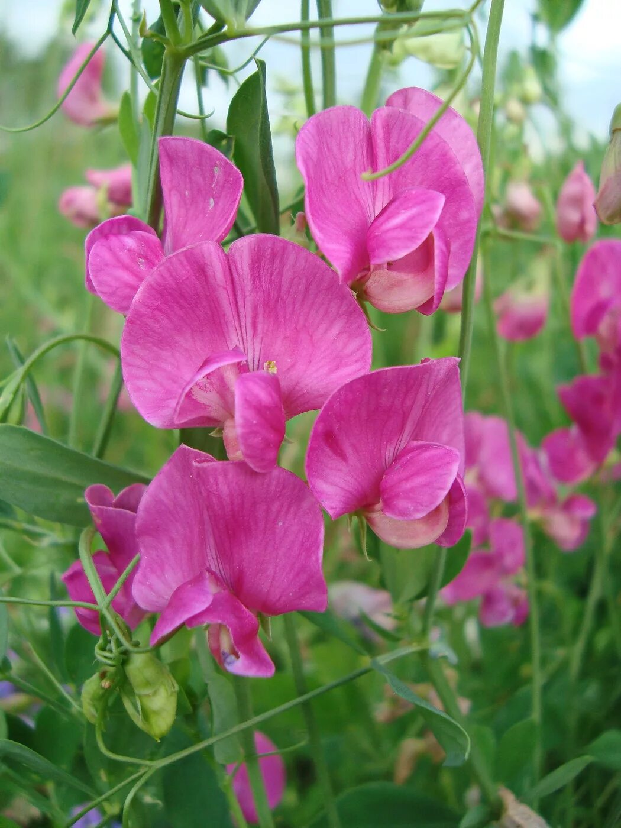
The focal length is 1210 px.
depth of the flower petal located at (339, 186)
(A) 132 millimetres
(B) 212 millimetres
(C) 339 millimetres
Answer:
A
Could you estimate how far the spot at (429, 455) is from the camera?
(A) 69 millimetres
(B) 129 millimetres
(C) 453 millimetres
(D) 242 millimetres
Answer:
B
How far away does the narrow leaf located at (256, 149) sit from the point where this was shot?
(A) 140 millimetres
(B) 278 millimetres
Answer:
A
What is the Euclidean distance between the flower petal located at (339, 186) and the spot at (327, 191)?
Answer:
2 millimetres
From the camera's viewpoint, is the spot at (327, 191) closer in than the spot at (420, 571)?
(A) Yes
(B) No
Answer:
A
